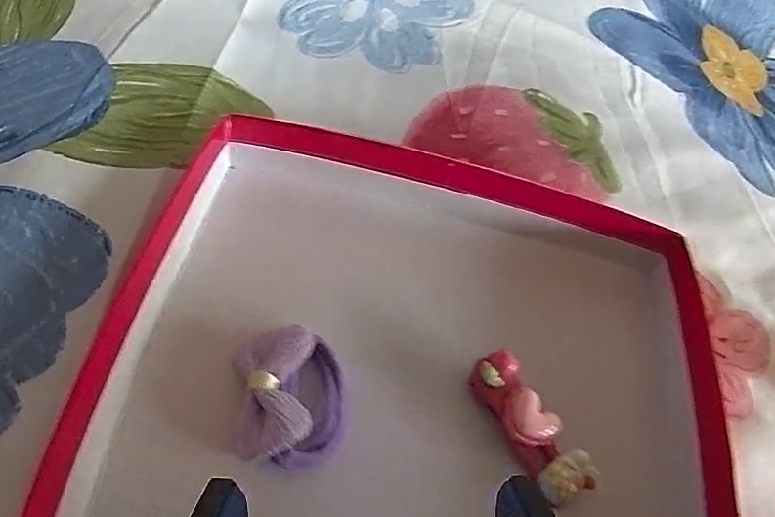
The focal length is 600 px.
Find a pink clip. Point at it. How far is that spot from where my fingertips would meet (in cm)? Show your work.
Where the fingertips would meet: at (371, 495), depth ~ 13.1 cm
Pink clip: at (533, 429), depth ~ 19.7 cm
Forward = object depth - fingertip depth = 19.7 - 13.1 = 6.6 cm
Right of the fingertips ~ 5.5 cm
Down from the fingertips ~ -0.4 cm
Distance = sqrt(forward**2 + right**2 + down**2) = sqrt(6.6**2 + 5.5**2 + (-0.4)**2) = 8.6 cm
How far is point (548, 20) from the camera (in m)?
0.349
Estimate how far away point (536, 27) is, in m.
0.338
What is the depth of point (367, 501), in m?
0.184
